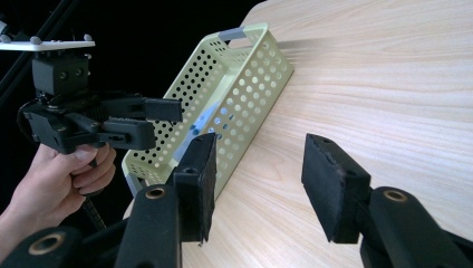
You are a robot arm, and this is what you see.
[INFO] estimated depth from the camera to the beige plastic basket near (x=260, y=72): 334mm
